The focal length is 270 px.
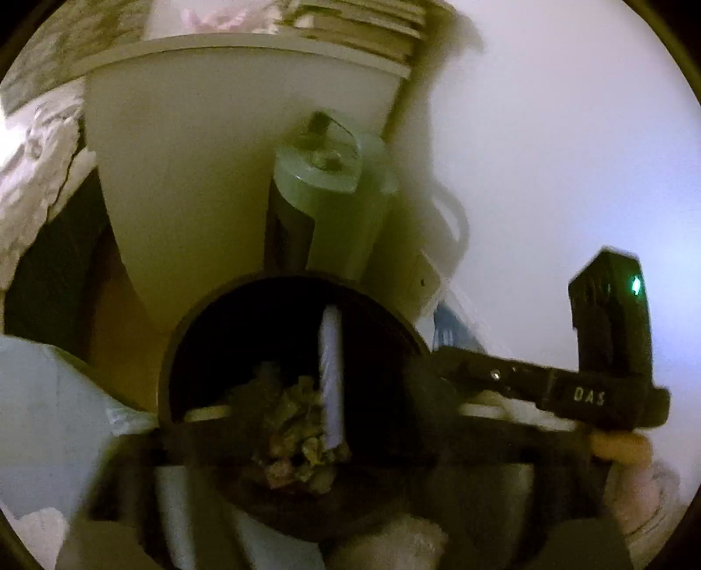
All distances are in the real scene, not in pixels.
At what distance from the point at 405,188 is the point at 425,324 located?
0.27m

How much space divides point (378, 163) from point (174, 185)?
0.36 metres

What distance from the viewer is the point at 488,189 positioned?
1.129ft

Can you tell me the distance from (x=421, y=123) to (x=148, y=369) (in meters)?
0.88

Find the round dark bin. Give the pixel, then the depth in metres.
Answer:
(175, 351), 0.200 metres

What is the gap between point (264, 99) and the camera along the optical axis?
0.34m

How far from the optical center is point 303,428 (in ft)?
1.29

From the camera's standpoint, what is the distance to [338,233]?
36.2cm

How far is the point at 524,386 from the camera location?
4.16 inches

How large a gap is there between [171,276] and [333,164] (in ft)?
1.51

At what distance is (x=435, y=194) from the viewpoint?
44.0 cm

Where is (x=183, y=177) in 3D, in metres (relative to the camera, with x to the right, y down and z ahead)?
(-0.286, -0.204, 0.385)

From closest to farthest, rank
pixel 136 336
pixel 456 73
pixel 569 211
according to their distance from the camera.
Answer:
1. pixel 569 211
2. pixel 456 73
3. pixel 136 336

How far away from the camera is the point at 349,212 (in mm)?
338

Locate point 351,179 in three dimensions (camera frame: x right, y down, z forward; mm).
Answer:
(8, -142, 319)

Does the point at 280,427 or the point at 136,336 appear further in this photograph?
the point at 136,336

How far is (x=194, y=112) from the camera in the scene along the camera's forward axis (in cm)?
30.8

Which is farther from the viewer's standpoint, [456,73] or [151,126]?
[456,73]
